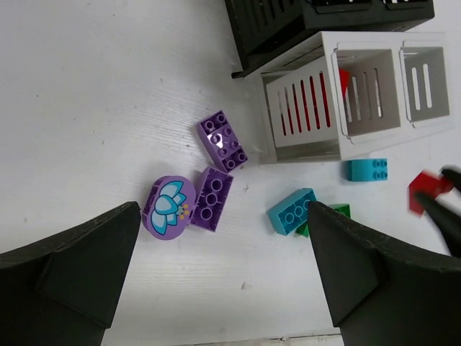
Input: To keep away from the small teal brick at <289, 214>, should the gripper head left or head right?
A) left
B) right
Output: A)
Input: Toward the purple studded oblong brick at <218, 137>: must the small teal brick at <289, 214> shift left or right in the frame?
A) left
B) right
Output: A)
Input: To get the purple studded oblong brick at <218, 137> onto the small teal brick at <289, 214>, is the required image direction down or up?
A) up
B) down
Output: B)
